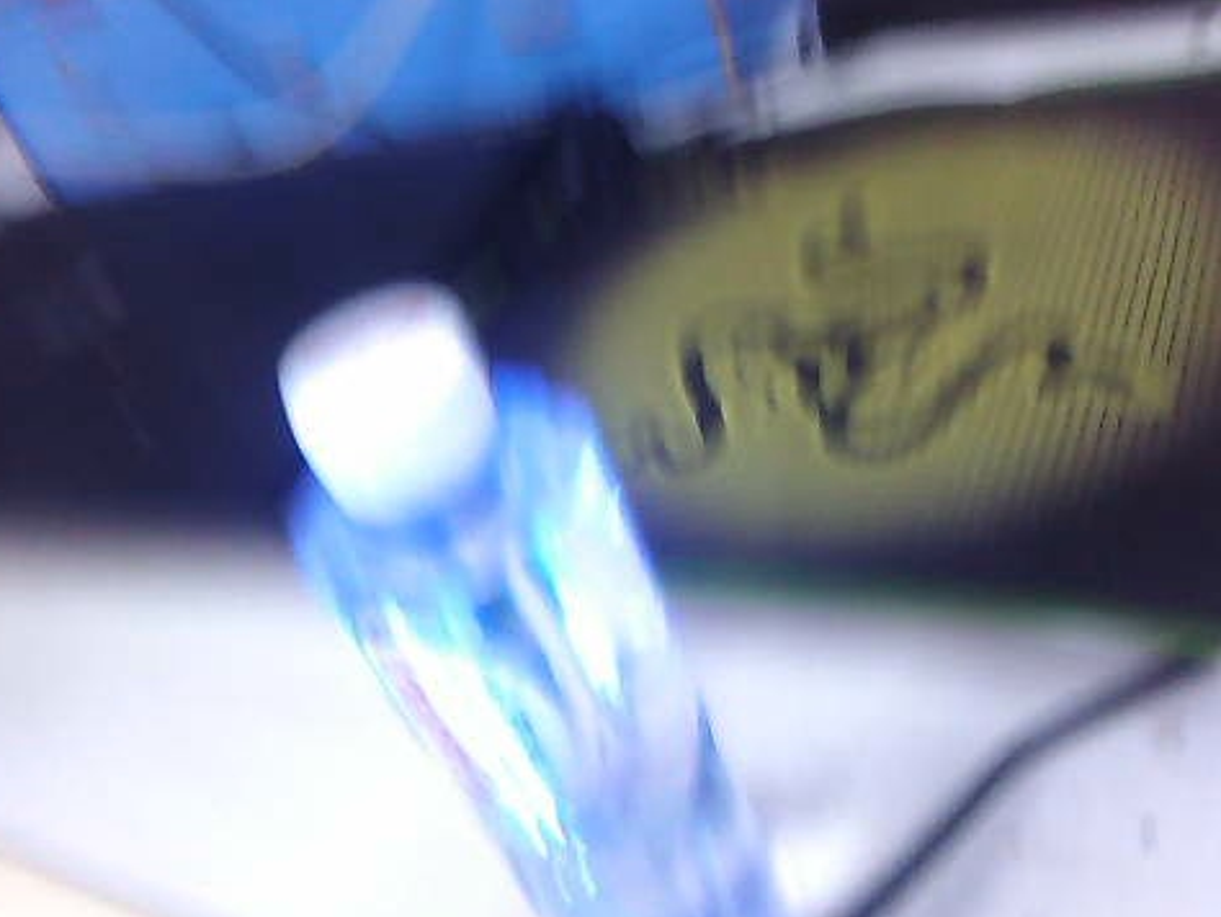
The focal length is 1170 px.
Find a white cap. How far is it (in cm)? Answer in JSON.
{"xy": [382, 382], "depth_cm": 17.8}
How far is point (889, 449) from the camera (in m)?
0.298
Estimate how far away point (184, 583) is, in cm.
46.4
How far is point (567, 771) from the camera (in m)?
0.209
